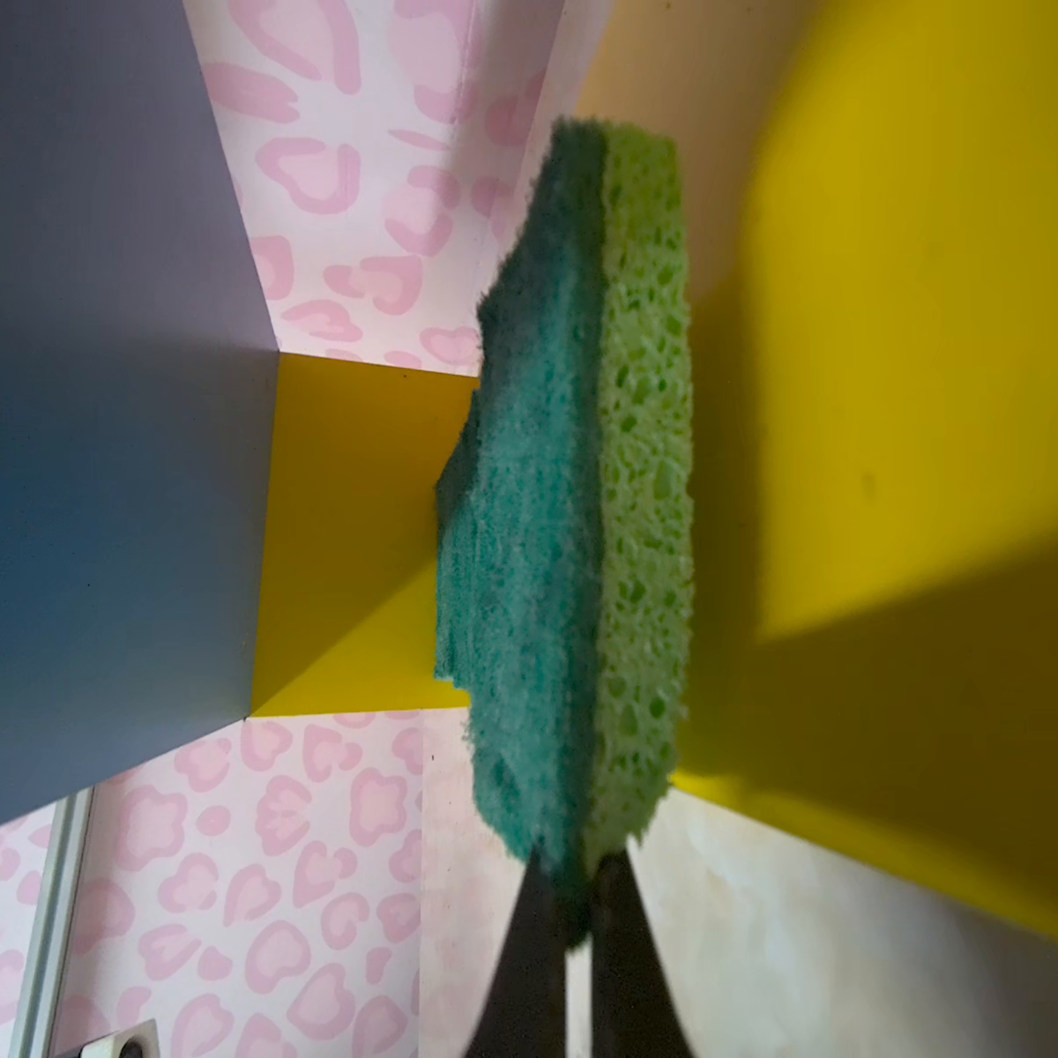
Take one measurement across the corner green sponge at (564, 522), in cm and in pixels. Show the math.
Real size ≈ 10.3 cm
Edges: (563, 899), (567, 121)
Size in the image = √((567 − 563)² + (899 − 121)²) = 778 px
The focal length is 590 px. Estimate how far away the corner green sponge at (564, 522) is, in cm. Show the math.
Depth = focal length × real size / size in the image = 590 × 10.3 / 778 = 7.8 cm
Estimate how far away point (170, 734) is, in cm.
19.0
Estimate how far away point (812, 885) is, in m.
0.099
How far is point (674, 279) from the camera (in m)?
0.087
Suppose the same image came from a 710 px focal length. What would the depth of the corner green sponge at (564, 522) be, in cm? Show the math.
Depth = focal length × real size / size in the image = 710 × 10.3 / 778 = 9.4 cm
